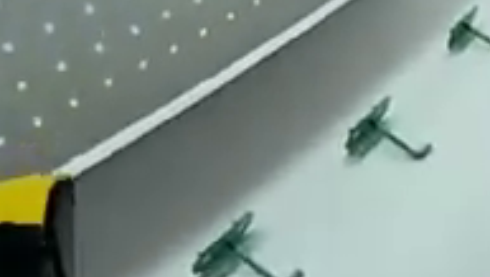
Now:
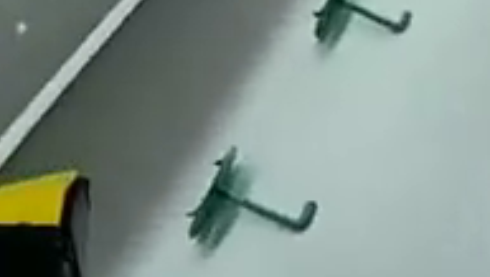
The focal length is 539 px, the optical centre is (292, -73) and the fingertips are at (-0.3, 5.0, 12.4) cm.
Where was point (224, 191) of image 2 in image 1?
[232, 244]
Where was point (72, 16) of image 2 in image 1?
[122, 104]
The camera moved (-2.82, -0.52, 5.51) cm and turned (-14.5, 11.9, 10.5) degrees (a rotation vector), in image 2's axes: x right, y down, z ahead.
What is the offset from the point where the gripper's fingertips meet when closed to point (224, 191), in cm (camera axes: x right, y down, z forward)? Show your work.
In image 1: (232, 244)
Lens distortion: too large to triangulate
Estimated depth ≈ 20.2 cm
Right of the camera ≈ -2.8 cm
Down from the camera ≈ 10.9 cm
From the fingertips = (right, down, depth) − fingertips = (-2.8, 10.9, 20.2) − (-0.3, 5.0, 12.4) = (-2.5, 5.9, 7.8) cm
If I closed now, would that point be between the fingertips? no
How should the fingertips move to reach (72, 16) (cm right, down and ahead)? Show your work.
In image 1: (122, 104)
Lens distortion: too large to triangulate
Estimated depth ≈ 26.7 cm
Right of the camera ≈ -11.7 cm
Down from the camera ≈ 4.7 cm
From the fingertips = (right, down, depth) − fingertips = (-11.7, 4.7, 26.7) − (-0.3, 5.0, 12.4) = (-11.4, -0.3, 14.3) cm
If I closed now, would that point be between the fingertips? no
